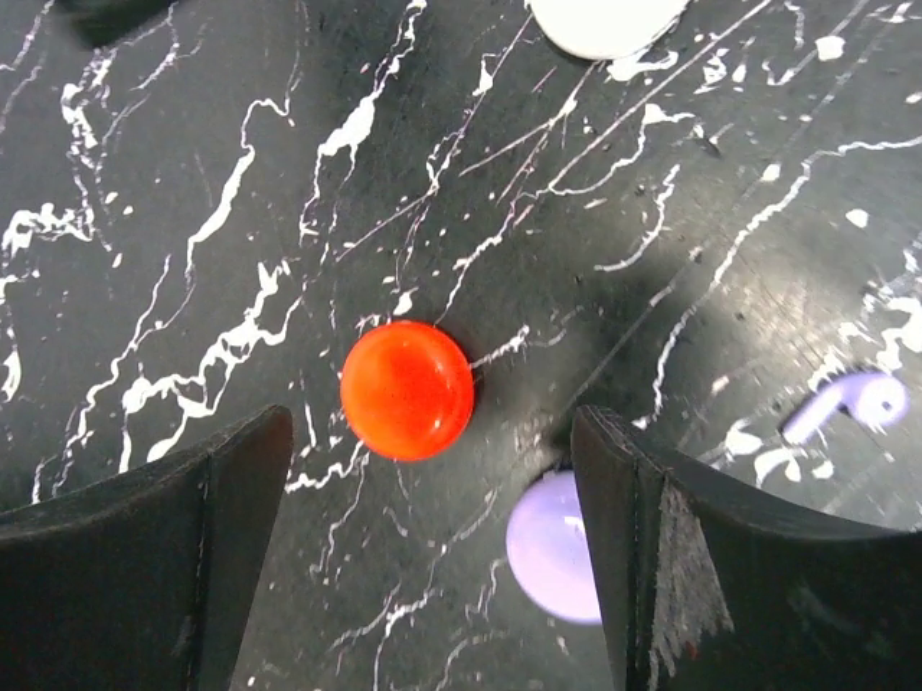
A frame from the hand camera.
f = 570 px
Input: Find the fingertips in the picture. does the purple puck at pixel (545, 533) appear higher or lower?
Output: lower
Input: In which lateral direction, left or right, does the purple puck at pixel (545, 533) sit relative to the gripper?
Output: right
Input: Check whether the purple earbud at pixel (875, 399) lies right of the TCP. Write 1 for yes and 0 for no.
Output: 1
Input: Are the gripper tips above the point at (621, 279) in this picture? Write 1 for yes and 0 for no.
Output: 0
